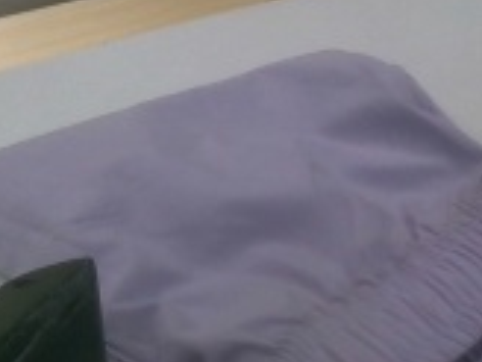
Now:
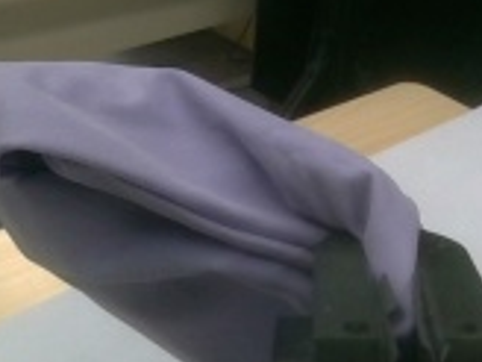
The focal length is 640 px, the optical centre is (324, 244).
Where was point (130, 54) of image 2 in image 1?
out of view
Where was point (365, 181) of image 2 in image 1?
moved
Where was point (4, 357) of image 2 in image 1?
out of view
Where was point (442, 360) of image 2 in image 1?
on the gripper
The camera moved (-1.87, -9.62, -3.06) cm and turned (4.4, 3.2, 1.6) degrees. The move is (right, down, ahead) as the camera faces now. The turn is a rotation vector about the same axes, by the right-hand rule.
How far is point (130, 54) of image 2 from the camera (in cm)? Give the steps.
In image 1: out of view, so can't triangulate
Depth ~ 204.1 cm
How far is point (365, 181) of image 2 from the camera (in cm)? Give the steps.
In image 1: it moved, so can't triangulate
Depth ~ 10.1 cm
